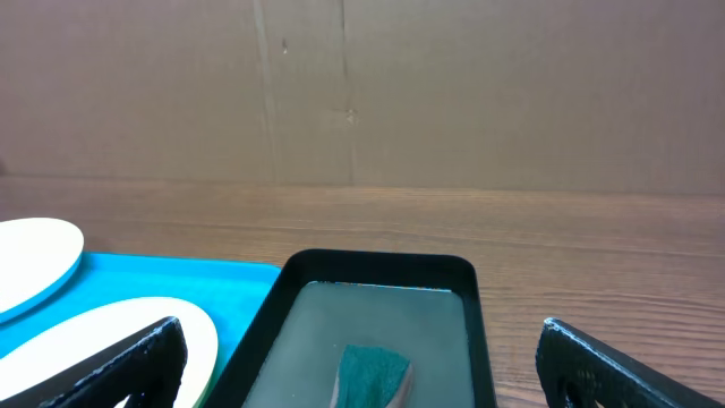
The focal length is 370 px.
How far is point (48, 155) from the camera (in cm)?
77.2
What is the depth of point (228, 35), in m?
0.591
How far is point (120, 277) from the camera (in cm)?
43.4
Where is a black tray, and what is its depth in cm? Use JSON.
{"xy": [315, 265], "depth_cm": 39.3}
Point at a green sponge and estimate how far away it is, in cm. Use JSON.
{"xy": [374, 380], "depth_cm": 25.9}
